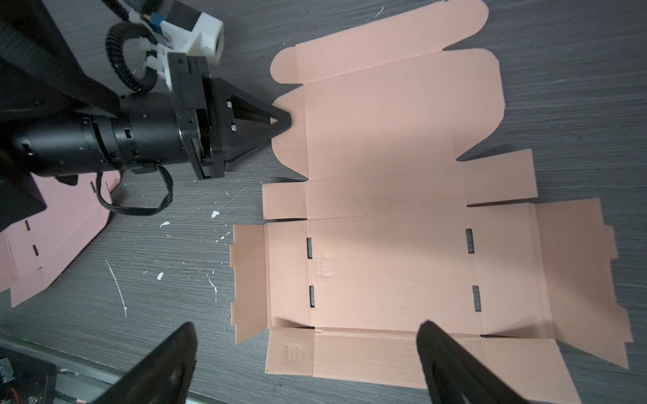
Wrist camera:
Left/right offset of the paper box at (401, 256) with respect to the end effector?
Right 9 cm.

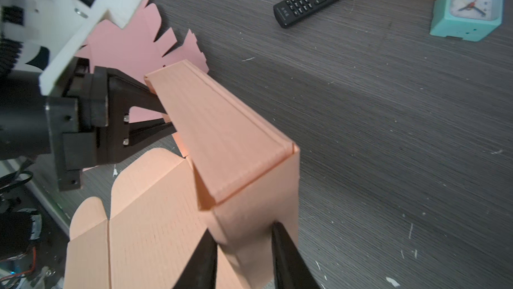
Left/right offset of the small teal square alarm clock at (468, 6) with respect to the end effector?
Right 30 cm.

